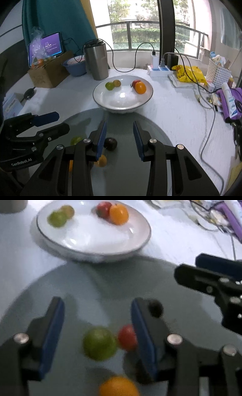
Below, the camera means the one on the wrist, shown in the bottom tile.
Need the closer of the white bowl @ (140, 245) and point (218, 240) to the camera. The white bowl @ (140, 245)
Relative to the camera, is the yellow-brown fruit @ (68, 211) farther off than the small red fruit @ (126, 336)? Answer yes or no. Yes
Tell me the distance from the viewpoint to the orange @ (118, 214). Use cm. 29.1 cm
Depth estimate for point (21, 319), please. Use cm. 17.8 cm
How far back from the lens is point (55, 362) in cm? 16.5 cm
Depth to point (118, 256), please. Use cm. 23.0 cm
Depth of point (100, 366) from the viewer in cm? 17.4 cm
From the camera's point of view, which is nearer: point (72, 306) or point (197, 357)? Point (197, 357)
